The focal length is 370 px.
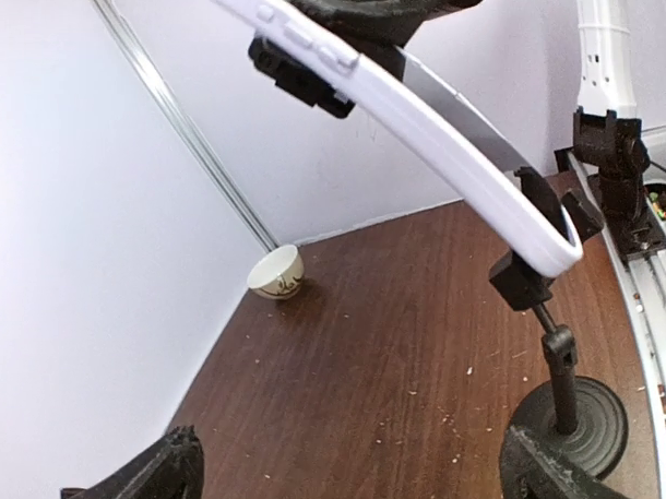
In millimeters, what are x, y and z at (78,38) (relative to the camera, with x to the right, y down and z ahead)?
(-571, -473, 596)

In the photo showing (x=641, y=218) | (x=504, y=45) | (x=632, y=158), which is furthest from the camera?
(x=504, y=45)

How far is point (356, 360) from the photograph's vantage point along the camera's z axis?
47.2cm

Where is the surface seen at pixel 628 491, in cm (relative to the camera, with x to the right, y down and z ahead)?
(23.0, 18.8, 17.8)

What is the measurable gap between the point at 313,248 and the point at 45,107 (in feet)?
2.130

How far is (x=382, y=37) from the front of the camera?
132 mm

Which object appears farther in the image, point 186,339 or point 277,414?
point 186,339

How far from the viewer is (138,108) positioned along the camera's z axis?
71.4 centimetres

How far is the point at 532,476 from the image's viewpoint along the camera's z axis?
6.9cm

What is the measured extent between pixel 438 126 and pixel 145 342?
0.687 meters

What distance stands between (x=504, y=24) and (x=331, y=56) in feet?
1.872

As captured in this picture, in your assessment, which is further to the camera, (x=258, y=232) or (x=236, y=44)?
(x=258, y=232)

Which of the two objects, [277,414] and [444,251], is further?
[444,251]

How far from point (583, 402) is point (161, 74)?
3.169 ft

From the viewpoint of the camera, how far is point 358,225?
833 mm

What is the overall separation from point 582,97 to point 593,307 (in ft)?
0.795

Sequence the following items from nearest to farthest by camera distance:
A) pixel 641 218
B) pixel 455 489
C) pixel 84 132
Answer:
pixel 455 489 → pixel 641 218 → pixel 84 132

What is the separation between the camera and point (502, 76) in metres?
0.534

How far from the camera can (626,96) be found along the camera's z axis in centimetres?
29.1

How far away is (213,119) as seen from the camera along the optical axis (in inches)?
30.62

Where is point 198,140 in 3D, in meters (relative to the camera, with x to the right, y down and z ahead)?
(-0.321, -0.260, 0.811)

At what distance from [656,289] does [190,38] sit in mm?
904

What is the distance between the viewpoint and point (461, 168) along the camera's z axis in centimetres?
8.6
